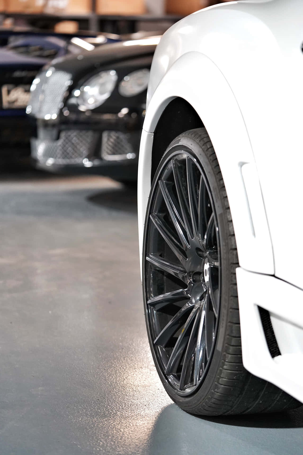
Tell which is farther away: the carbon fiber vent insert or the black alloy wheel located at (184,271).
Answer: the black alloy wheel
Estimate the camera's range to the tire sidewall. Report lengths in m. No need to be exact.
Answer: Its depth is about 2.4 m.
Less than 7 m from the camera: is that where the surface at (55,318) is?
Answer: yes
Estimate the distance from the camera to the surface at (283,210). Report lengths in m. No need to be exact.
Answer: About 2.3 m from the camera.
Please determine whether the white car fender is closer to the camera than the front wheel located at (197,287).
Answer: yes
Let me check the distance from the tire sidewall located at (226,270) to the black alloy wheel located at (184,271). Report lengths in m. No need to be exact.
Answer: roughly 0.4 m
